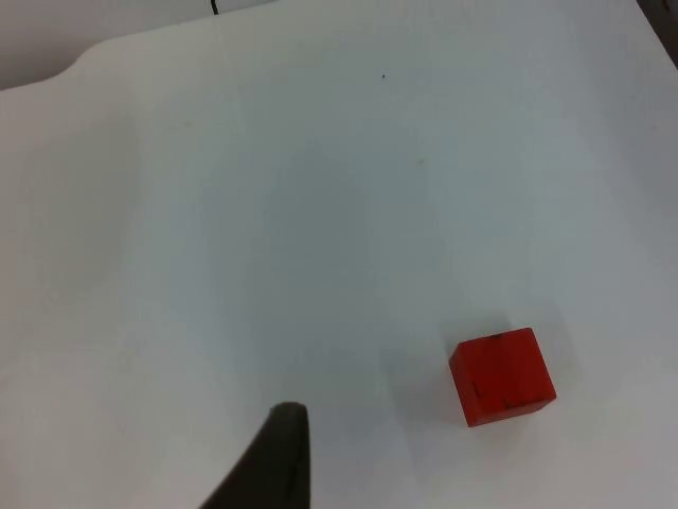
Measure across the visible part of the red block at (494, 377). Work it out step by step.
Real span ≈ 6.2 cm
Edges: (456, 389), (544, 363)
Apparent span = √((544 - 456)² + (389 - 363)²) = 92 px
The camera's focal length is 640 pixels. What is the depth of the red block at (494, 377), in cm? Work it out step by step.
Distance = focal length × real span / apparent span = 640 × 6.2 / 92 = 43.1 cm
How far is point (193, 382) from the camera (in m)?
0.468
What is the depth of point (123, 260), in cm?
50.9
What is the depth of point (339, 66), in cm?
57.7
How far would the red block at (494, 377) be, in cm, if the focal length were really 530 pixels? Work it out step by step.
Distance = focal length × real span / apparent span = 530 × 6.2 / 92 = 35.7 cm
